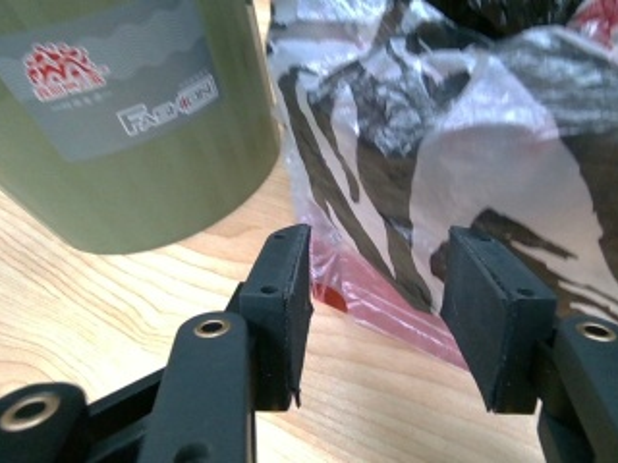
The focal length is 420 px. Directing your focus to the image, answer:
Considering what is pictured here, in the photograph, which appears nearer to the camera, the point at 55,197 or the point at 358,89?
the point at 358,89

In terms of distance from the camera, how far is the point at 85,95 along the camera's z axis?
6.96 inches

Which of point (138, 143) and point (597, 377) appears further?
point (138, 143)

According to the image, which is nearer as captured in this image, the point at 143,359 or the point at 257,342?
the point at 257,342

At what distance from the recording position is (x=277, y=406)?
79 millimetres

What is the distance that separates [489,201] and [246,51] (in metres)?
0.17

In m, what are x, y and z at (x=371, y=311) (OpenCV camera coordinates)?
(0.028, 0.036, 0.185)

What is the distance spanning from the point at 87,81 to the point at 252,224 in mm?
107

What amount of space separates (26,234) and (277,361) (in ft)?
0.90

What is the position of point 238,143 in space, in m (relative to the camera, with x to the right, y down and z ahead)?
(-0.038, -0.048, 0.235)

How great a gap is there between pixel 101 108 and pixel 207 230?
0.294 feet

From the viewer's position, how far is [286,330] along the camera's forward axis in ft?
0.24

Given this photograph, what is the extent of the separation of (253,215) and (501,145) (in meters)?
0.18

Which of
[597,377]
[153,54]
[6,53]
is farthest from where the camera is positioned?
[153,54]

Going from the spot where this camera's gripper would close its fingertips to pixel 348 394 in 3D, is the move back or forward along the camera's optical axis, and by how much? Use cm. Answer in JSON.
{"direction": "forward", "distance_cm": 5.6}

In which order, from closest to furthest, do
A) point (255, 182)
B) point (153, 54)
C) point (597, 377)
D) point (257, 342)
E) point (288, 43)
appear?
point (597, 377), point (257, 342), point (288, 43), point (153, 54), point (255, 182)

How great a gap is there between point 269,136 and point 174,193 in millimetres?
69

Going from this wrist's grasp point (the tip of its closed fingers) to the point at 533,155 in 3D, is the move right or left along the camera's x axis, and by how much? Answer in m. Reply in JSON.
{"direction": "right", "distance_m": 0.033}

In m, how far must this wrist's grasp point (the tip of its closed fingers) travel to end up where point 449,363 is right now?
0.08

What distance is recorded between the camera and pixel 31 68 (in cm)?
16.4

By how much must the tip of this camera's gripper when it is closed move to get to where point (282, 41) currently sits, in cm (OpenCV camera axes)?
(-2.6, -6.6, 2.2)

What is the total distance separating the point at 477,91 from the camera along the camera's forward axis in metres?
0.09

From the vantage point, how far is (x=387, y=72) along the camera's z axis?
108 mm

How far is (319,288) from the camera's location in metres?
0.20

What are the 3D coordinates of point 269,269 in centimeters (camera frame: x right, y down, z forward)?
(-0.8, 0.7, 8.4)

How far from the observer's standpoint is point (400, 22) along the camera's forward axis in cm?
11.5

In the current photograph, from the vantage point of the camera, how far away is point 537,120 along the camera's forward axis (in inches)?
3.40
